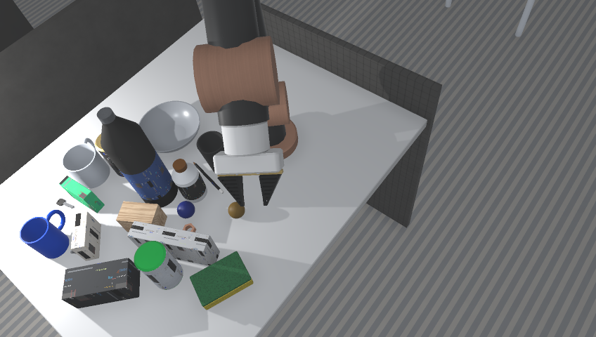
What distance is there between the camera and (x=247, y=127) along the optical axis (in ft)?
2.213

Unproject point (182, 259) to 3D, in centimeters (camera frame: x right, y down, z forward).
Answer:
(-26.1, 20.5, 103.6)

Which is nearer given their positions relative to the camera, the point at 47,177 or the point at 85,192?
the point at 85,192

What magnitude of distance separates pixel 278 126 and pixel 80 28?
64.6 cm

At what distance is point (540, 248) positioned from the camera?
5.331ft

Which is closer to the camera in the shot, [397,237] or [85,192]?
[85,192]

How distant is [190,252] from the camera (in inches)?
38.54

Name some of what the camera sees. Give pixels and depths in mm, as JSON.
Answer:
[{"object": "bottle", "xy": [188, 181], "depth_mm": 1049}, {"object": "block", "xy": [140, 214], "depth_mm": 1046}]

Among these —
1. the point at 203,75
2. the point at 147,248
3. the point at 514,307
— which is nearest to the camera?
the point at 203,75

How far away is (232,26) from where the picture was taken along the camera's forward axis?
2.134 ft

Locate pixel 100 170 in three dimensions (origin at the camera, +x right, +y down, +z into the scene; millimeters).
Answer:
(-496, 4, 1157)

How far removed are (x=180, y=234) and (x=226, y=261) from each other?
0.116 metres

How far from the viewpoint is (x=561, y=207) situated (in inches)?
66.93

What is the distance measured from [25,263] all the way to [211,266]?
1.512 ft

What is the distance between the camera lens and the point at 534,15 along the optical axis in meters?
2.254

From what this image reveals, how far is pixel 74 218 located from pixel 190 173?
0.284 m

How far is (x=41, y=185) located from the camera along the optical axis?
1198mm

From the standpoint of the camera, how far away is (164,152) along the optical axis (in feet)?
3.833
